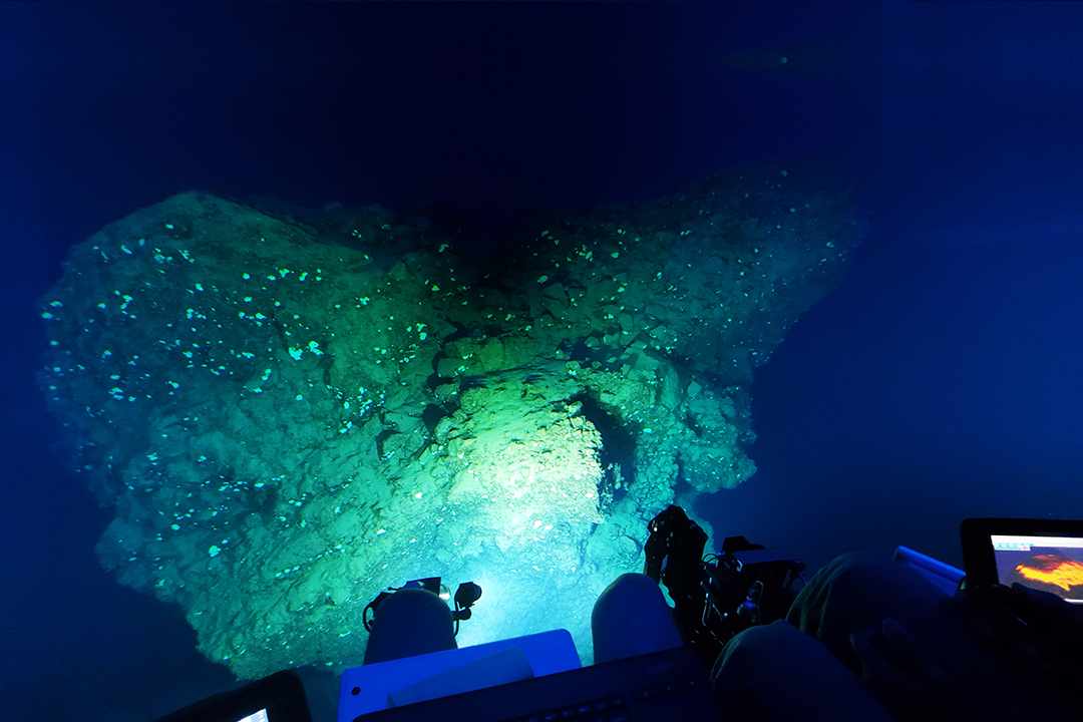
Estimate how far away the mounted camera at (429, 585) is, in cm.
131.2
